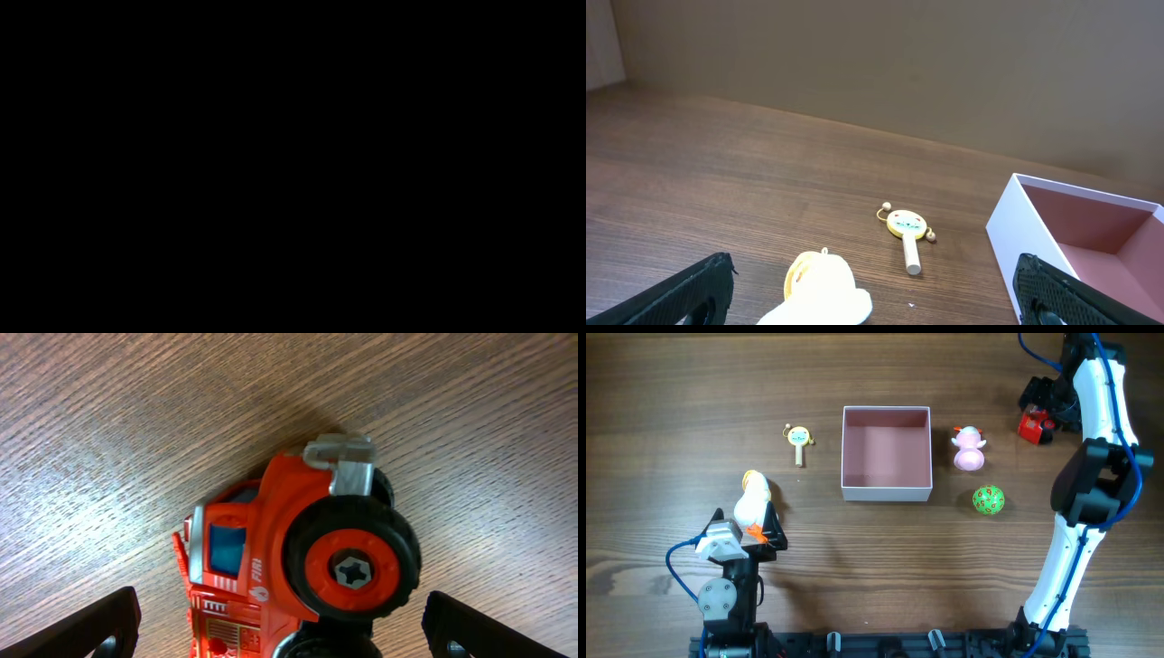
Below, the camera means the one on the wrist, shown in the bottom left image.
- Should the hand be moved left or right to match up with the wheel at [352, 570]?
- right
- For this image, determine the depth of the wheel at [352, 570]. (in centimeters) No need to be exact. Spell it out.
- seven centimetres
- For the hand to aim right at the wheel at [352, 570], up or down according to its camera?
- up
- Would you say the red toy fire truck at [290, 558] is less than 5.7 centimetres from the gripper's fingertips? True or false?
- true
